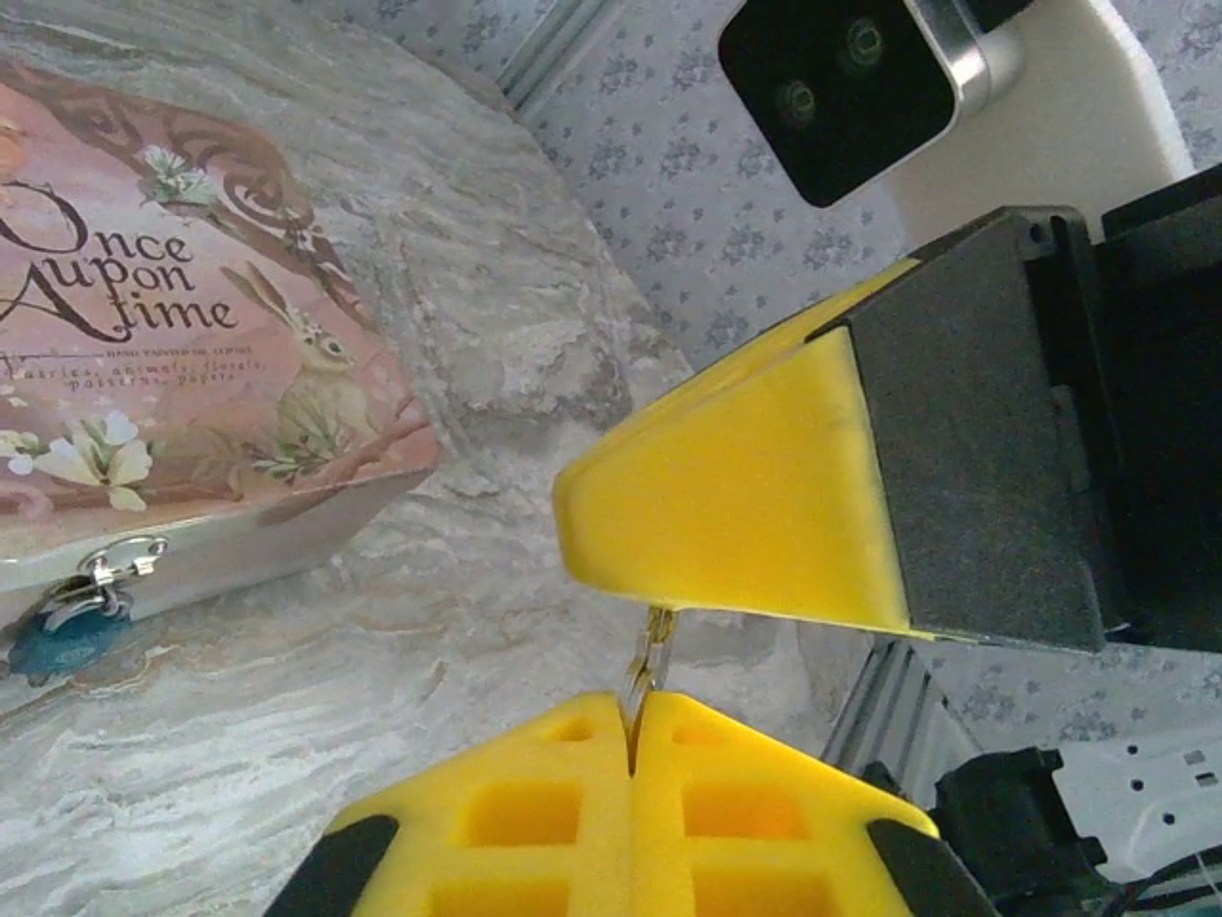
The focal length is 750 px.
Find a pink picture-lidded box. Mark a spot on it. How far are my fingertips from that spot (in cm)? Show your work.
Where the fingertips would meet: at (630, 741), depth ≈ 9.3 cm
Pink picture-lidded box: at (205, 392), depth ≈ 23.6 cm
Forward = object depth − fingertip depth = 23.6 − 9.3 = 14.3 cm
Right of the fingertips ≈ -13.3 cm
Down from the fingertips ≈ -5.6 cm
Total distance = √(forward² + right² + down²) = √(14.3² + (-13.3)² + (-5.6)²) = 20.3 cm
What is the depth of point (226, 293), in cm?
26.4
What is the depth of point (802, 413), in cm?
8.3
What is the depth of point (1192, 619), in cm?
10.1
